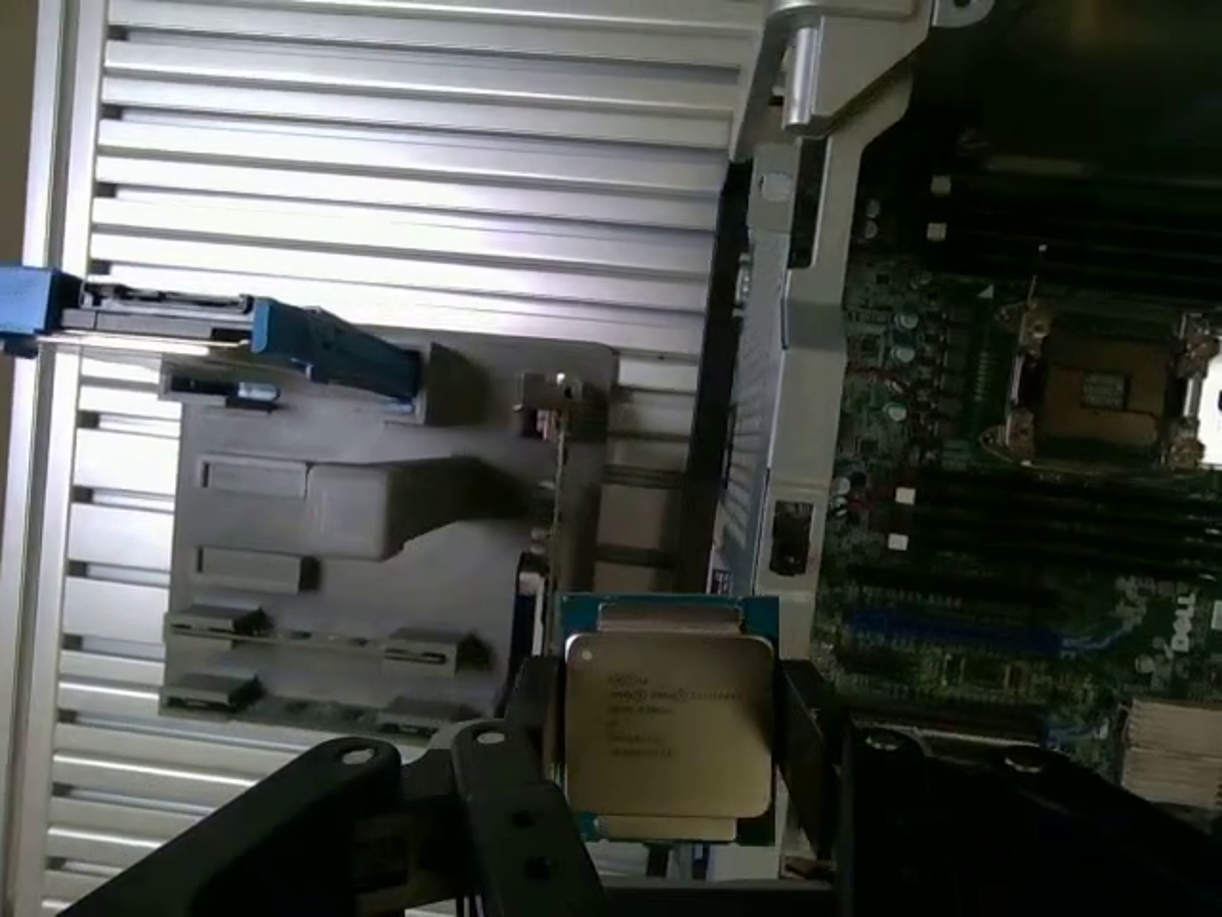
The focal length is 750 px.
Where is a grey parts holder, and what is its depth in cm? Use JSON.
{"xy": [375, 553], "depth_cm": 23.1}
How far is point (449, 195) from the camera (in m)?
0.370
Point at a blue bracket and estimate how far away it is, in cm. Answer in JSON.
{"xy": [316, 342], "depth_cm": 23.5}
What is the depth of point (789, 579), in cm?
19.8
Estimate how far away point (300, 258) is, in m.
0.376
